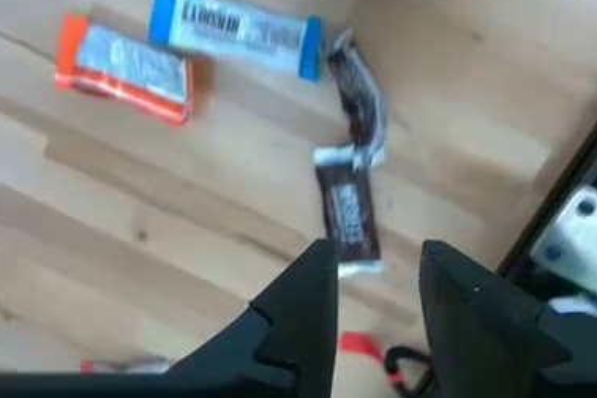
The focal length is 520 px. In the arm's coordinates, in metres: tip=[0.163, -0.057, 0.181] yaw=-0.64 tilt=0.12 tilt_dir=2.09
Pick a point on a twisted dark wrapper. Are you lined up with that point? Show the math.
Twisted dark wrapper: at (357, 92)
Going straight down, the gripper lands at: (400, 110)
Gap right in the image ~ -0.023 m
Gap up in the image ~ 0.013 m
Image right, in the arm's axes = (cos(yaw), sin(yaw)) = (cos(-0.64), sin(-0.64)) = (0.802, -0.597)
Image up, in the arm's axes = (-sin(yaw), cos(yaw)) = (0.597, 0.802)
Move = gap right * image right + gap up * image up = -0.023 * (0.802, -0.597) + 0.013 * (0.597, 0.802) = (-0.011, 0.024) m
Goal = tip + move = (0.163, -0.057) + (-0.011, 0.024) = (0.152, -0.033) m
Distance to move = sqrt((-0.011)**2 + 0.024**2) = 0.026 m
Lined up (within 0.02 m)? 0.026 >= 0.02, so no
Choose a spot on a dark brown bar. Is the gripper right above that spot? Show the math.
Dark brown bar: at (349, 217)
Going straight down, the gripper lands at: (400, 110)
Gap right in the image ~ -0.027 m
Gap up in the image ~ -0.061 m
Image right, in the arm's axes = (cos(yaw), sin(yaw)) = (cos(-0.64), sin(-0.64)) = (0.802, -0.597)
Image up, in the arm's axes = (-sin(yaw), cos(yaw)) = (0.597, 0.802)
Move = gap right * image right + gap up * image up = -0.027 * (0.802, -0.597) + (-0.061) * (0.597, 0.802) = (-0.058, -0.033) m
Goal = tip + move = (0.163, -0.057) + (-0.058, -0.033) = (0.105, -0.090) m
Distance to move = sqrt((-0.058)**2 + (-0.033)**2) = 0.067 m
Lined up (within 0.02 m)? 0.067 >= 0.02, so no
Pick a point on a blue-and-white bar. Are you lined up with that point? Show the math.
Blue-and-white bar: at (236, 27)
Going straight down, the gripper lands at: (400, 110)
Gap right in the image ~ -0.086 m
Gap up in the image ~ 0.045 m
Image right, in the arm's axes = (cos(yaw), sin(yaw)) = (cos(-0.64), sin(-0.64)) = (0.802, -0.597)
Image up, in the arm's axes = (-sin(yaw), cos(yaw)) = (0.597, 0.802)
Move = gap right * image right + gap up * image up = -0.086 * (0.802, -0.597) + 0.045 * (0.597, 0.802) = (-0.042, 0.087) m
Goal = tip + move = (0.163, -0.057) + (-0.042, 0.087) = (0.121, 0.030) m
Distance to move = sqrt((-0.042)**2 + 0.087**2) = 0.097 m
Lined up (within 0.02 m)? 0.097 >= 0.02, so no
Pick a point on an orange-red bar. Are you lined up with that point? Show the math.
Orange-red bar: at (125, 62)
Going straight down, the gripper lands at: (400, 110)
Gap right in the image ~ -0.148 m
Gap up in the image ~ 0.027 m
Image right, in the arm's axes = (cos(yaw), sin(yaw)) = (cos(-0.64), sin(-0.64)) = (0.802, -0.597)
Image up, in the arm's axes = (-sin(yaw), cos(yaw)) = (0.597, 0.802)
Move = gap right * image right + gap up * image up = -0.148 * (0.802, -0.597) + 0.027 * (0.597, 0.802) = (-0.103, 0.110) m
Goal = tip + move = (0.163, -0.057) + (-0.103, 0.110) = (0.060, 0.053) m
Distance to move = sqrt((-0.103)**2 + 0.110**2) = 0.151 m
Lined up (within 0.02 m)? 0.151 >= 0.02, so no
